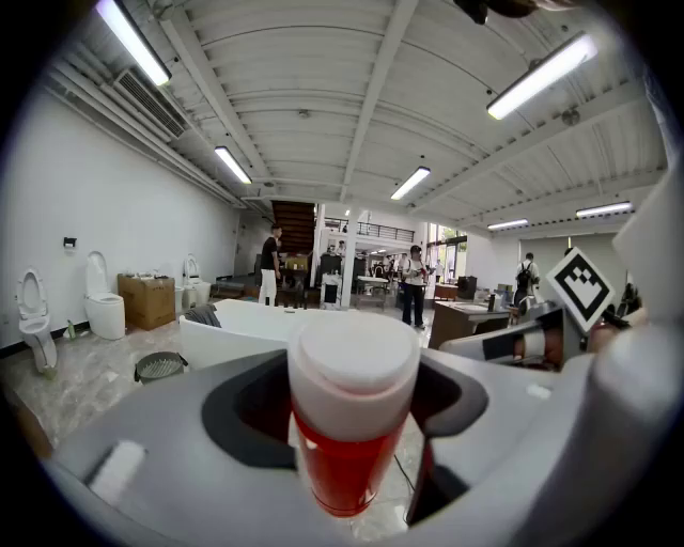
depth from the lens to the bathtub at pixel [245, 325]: 145.1 cm
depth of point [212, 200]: 315.0 cm
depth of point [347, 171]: 258.6 cm
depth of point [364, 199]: 406.7 cm
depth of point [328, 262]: 420.7 cm
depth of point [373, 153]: 223.7 cm
